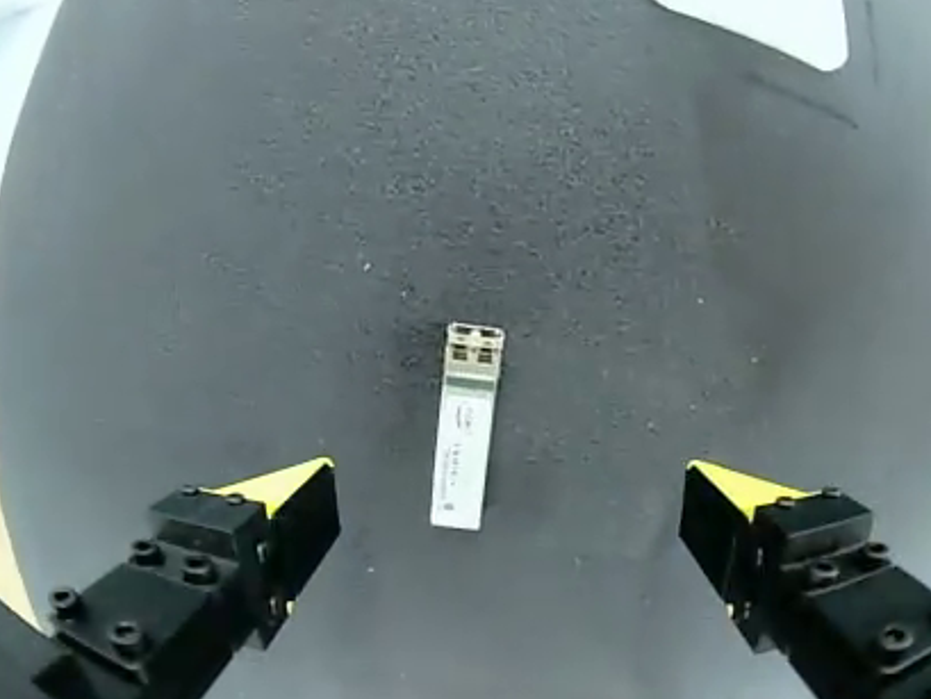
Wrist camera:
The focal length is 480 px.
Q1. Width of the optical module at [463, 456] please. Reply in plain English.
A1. The optical module at [463, 456]: about 15 millimetres.

